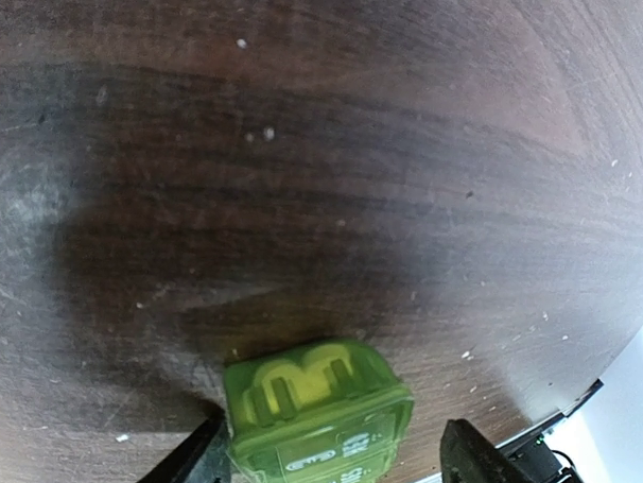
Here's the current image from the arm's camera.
<question>What depth does the camera see the surface at 389,229 at, in cm? Use a full sentence.</question>
<answer>The camera is separated from the surface at 389,229 by 7.3 cm.</answer>
<question>How far does the surface at 239,254 lie from the point of view of this shot, in cm? Use a full sentence.</question>
<answer>The surface at 239,254 appears at a camera distance of 6.4 cm.</answer>
<question>Estimate the camera's range to the surface at 472,271. Give it in cm. Use a full sentence.</question>
<answer>The surface at 472,271 lies at roughly 9.3 cm from the camera.</answer>
<question>Distance from camera to the surface at 292,458: does it exceed 10 cm? (Y/N)</question>
<answer>N</answer>
<question>Estimate the distance from the camera to the surface at 271,461. Give it in cm. Use a full sentence.</question>
<answer>The estimated depth of the surface at 271,461 from the camera is 6.5 cm.</answer>
<question>Let me know the depth of the surface at 581,309. Give it in cm. Use a full sentence.</question>
<answer>The depth of the surface at 581,309 is 15.9 cm.</answer>
<question>From this vantage point, how far off is the surface at 146,65, in cm? Use a full sentence.</question>
<answer>The surface at 146,65 is at a depth of 4.1 cm.</answer>
<question>What distance is there between the surface at 146,65 and the surface at 472,271, in cm? Use a full sentence.</question>
<answer>Measured in 3D, the distance from the surface at 146,65 to the surface at 472,271 is 9.0 cm.</answer>
